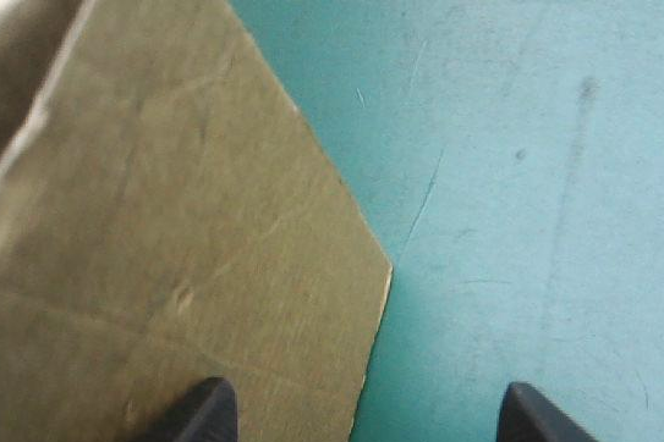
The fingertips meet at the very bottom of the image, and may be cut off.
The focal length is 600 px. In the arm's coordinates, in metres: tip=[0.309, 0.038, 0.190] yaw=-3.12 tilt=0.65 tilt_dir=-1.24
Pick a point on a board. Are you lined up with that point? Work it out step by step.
Board: pixel (176, 246)
Spot straight below the gripper: (428, 422)
Offset right in the picture ≈ -0.024 m
Offset up in the picture ≈ 0.029 m
Picture right, in the arm's axes = (cos(yaw), sin(yaw)) = (cos(-3.12), sin(-3.12)) = (-1.000, -0.022)
Picture up, in the arm's axes = (-sin(yaw), cos(yaw)) = (0.022, -1.000)
Move = offset right · picture right + offset up · picture up = -0.024 · (-1.000, -0.022) + 0.029 · (0.022, -1.000) = (0.025, -0.028) m
Goal = tip + move = (0.309, 0.038) + (0.025, -0.028) = (0.334, 0.010) m
Length of the move = √(0.025² + (-0.028)²) = 0.038 m
Lined up (within 0.02 m)? 0.038 ≥ 0.02, so no
